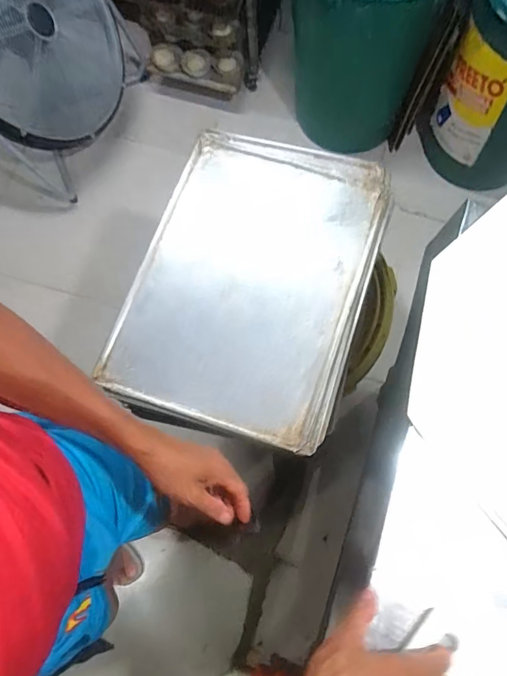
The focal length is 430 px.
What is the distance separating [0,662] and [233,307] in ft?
1.699

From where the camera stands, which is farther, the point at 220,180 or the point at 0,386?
the point at 220,180

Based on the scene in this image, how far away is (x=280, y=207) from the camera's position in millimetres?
750

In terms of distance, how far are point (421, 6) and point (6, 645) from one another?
4.848 feet

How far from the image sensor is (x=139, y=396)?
0.653m

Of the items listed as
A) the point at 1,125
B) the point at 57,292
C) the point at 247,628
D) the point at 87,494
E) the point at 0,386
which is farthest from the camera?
the point at 57,292

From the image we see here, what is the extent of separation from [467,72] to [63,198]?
129.1 centimetres

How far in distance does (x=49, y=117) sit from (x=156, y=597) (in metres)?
1.606

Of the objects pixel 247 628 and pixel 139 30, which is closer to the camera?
pixel 247 628

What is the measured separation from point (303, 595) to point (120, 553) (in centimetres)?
51.8

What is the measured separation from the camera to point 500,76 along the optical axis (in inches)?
45.92

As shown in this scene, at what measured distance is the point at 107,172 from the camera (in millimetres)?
1623

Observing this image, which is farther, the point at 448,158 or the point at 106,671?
the point at 448,158

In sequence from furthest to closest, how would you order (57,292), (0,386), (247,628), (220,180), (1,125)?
(57,292), (1,125), (247,628), (220,180), (0,386)

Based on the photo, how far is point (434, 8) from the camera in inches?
46.46

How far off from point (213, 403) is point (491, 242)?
432 mm

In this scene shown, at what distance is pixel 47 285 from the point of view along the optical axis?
1527 millimetres

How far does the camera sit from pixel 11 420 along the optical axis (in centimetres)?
48.1

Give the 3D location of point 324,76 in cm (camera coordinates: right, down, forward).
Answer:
(22.6, -76.6, 142.8)

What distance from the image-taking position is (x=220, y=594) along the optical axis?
1133 millimetres

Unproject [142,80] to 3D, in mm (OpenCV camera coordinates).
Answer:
(-380, -883, 1728)

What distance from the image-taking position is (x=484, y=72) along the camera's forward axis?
121.1 cm

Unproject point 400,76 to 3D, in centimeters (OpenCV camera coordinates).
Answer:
(44.5, -75.0, 138.0)
